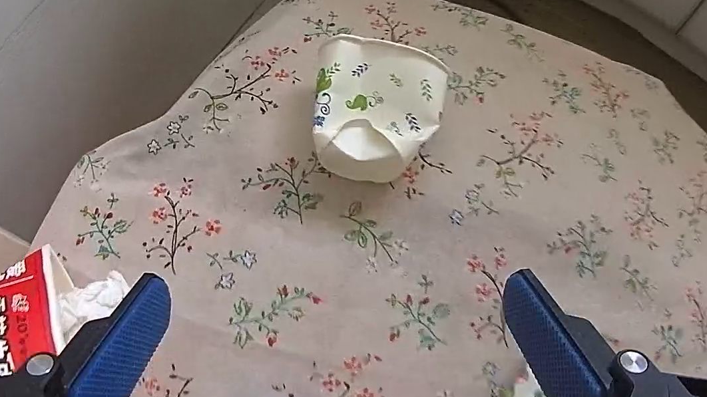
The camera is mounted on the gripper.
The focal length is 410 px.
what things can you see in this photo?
there's a dented white paper cup, a red and white package with white tissue or paper by it, a floral-covered table and two blue gripper fingers.

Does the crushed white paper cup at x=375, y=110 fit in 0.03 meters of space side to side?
Nope.

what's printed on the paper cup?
it has small green and blue leafy designs on a white background.

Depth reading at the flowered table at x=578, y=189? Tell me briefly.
It's about 0.259 meters away.

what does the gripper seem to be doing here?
reaching to pick something up

